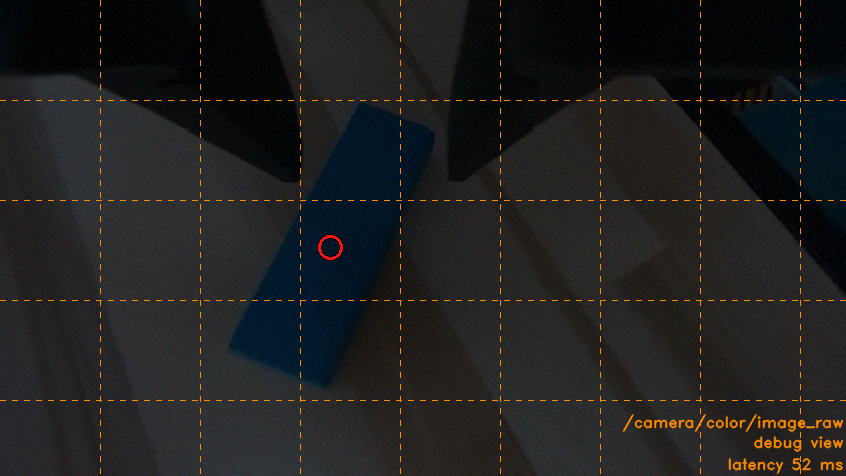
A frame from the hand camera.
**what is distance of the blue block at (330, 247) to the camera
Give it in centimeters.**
12.7 cm

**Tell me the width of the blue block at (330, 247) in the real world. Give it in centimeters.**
2.9 cm

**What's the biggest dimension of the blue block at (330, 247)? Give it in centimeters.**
8.6 cm

